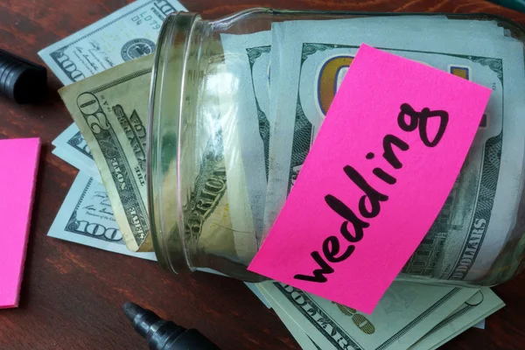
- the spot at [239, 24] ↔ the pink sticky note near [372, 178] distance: 82 mm
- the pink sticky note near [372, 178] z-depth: 224 mm
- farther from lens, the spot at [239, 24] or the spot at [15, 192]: The spot at [15, 192]
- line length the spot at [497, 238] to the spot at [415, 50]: 65 mm
